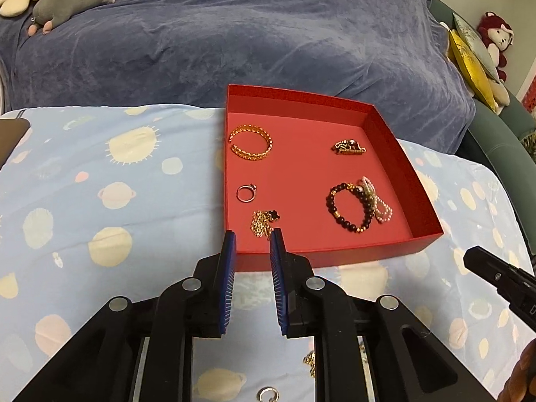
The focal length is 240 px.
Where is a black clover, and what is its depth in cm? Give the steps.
Pixel: (264, 222)
Edge pixels: (263, 237), (266, 210)
Size in the image = √((266 - 263)² + (237 - 210)²) = 27 px
Real size ≈ 2.8 cm
Distance = focal length × real size / size in the image = 240 × 2.8 / 27 = 24.9 cm
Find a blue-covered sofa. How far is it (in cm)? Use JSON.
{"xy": [237, 13], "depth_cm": 72.6}
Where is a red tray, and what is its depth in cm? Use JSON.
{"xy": [422, 242], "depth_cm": 21.0}
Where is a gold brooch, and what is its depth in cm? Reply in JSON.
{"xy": [348, 146], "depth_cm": 33.0}
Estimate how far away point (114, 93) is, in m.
0.69
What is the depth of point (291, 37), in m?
0.67
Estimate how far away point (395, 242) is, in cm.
19.4
